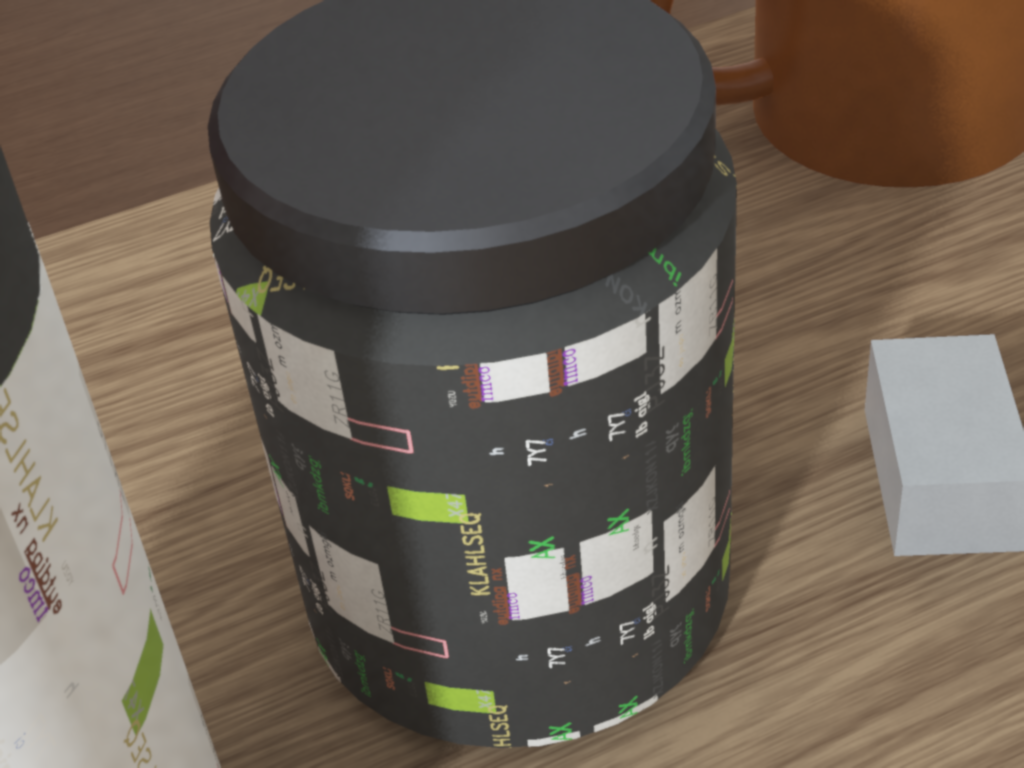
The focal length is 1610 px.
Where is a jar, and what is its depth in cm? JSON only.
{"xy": [488, 349], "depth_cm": 23.1}
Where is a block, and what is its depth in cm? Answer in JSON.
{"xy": [946, 445], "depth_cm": 32.2}
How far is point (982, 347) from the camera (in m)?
0.342
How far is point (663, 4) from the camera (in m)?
0.401
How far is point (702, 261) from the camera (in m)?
0.244
